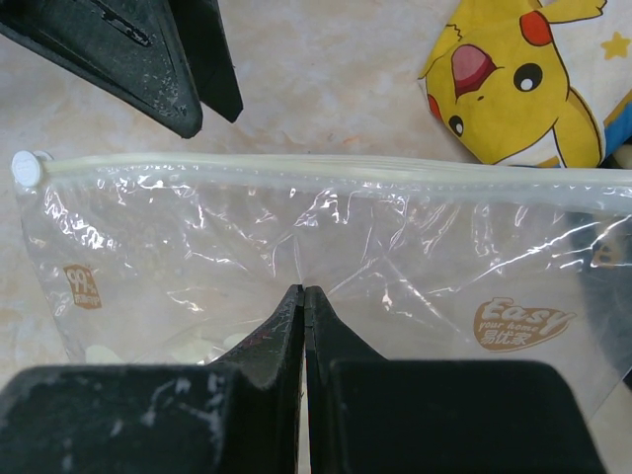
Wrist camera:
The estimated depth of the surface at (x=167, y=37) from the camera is 14.1 cm.
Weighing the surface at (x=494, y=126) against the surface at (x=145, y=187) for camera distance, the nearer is the surface at (x=145, y=187).
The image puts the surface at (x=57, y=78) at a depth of 37.3 cm.
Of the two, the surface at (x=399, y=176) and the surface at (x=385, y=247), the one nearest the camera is the surface at (x=399, y=176).
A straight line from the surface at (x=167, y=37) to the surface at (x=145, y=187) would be 5.9 cm long.
